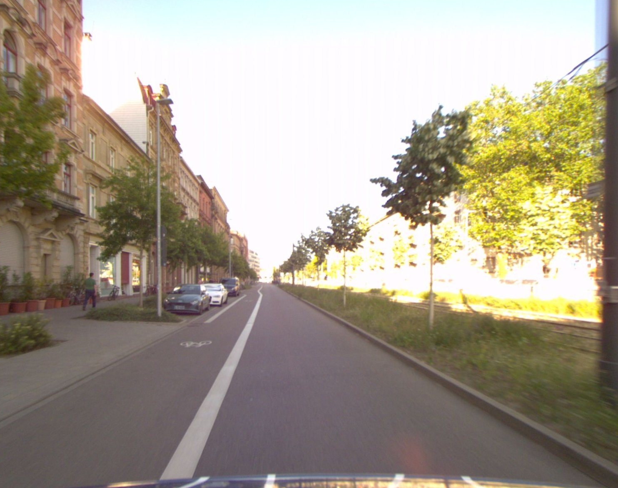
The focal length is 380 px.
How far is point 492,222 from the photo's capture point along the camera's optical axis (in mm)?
43873

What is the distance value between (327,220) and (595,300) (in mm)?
15431

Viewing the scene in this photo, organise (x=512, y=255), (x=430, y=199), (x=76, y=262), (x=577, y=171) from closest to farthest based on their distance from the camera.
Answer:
(x=430, y=199) < (x=76, y=262) < (x=577, y=171) < (x=512, y=255)

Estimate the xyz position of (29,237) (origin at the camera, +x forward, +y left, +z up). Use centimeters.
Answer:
(1617, 1282, 33)

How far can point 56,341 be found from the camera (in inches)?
367

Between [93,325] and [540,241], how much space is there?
20025 mm

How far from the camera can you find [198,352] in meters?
8.81

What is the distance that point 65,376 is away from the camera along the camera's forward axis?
6.19 meters

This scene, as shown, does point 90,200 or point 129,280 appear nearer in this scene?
point 90,200

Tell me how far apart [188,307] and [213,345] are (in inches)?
300

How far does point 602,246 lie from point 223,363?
6.28m

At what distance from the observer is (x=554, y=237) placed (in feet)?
63.2

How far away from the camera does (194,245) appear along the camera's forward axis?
89.9 ft

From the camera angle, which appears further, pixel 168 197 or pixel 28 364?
pixel 168 197

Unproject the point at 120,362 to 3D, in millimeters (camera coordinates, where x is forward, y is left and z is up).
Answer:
(7556, 4092, -2541)

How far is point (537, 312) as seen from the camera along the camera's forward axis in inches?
702

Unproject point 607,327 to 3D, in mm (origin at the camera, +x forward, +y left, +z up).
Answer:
(4008, -2914, -846)

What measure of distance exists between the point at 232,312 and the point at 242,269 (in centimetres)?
5867

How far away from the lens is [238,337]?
11.1m

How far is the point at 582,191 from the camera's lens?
155 ft

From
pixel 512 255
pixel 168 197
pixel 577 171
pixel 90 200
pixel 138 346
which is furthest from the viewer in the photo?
pixel 512 255

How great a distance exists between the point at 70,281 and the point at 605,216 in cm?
2082

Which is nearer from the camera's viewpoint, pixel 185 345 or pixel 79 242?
pixel 185 345
